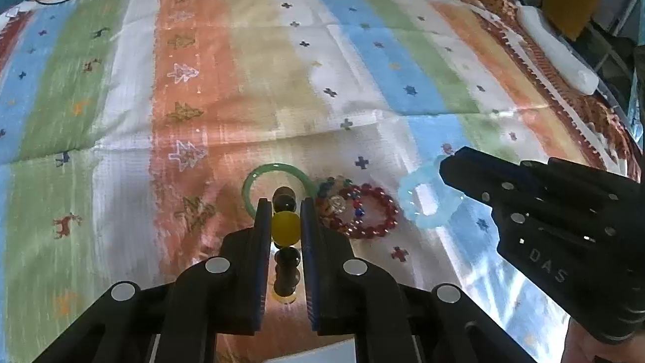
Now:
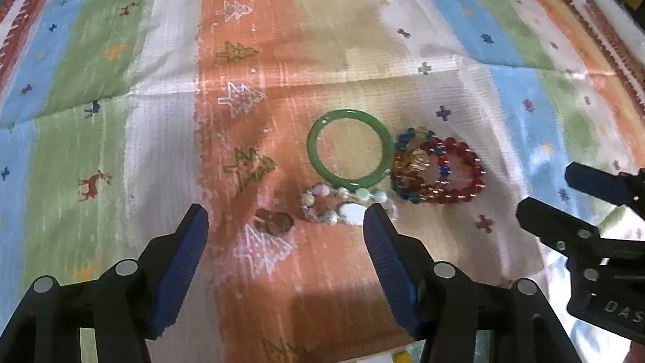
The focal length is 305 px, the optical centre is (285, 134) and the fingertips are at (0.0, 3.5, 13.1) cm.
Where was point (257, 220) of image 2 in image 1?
[202, 255]
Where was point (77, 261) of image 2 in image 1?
[55, 291]
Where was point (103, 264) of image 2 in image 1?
[79, 293]
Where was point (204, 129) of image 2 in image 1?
[158, 180]
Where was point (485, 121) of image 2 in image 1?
[401, 166]
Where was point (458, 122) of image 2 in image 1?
[375, 169]
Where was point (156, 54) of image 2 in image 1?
[116, 112]
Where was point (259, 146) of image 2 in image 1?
[203, 195]
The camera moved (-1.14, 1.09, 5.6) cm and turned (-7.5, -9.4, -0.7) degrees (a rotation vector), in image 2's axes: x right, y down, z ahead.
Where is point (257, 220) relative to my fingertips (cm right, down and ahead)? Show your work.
Match in image 1: (202, 255)
Lens distortion: too large to triangulate
Estimated depth ~ 21.5 cm
Right of the camera ~ -2.0 cm
Down from the camera ~ 6.3 cm
From the fingertips = (right, down, depth) - fingertips = (-2.0, 6.3, 21.5) - (0.0, 3.5, 13.1) = (-2.0, 2.8, 8.4) cm
Would closing now pinch that exact spot? no
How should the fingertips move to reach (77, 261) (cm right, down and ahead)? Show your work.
Match in image 1: (55, 291)
Lens distortion: too large to triangulate
Estimated depth ~ 18.6 cm
Right of the camera ~ -16.6 cm
Down from the camera ~ 10.1 cm
From the fingertips = (right, down, depth) - fingertips = (-16.6, 10.1, 18.6) - (0.0, 3.5, 13.1) = (-16.6, 6.6, 5.5) cm
Would closing now pinch that exact spot? no
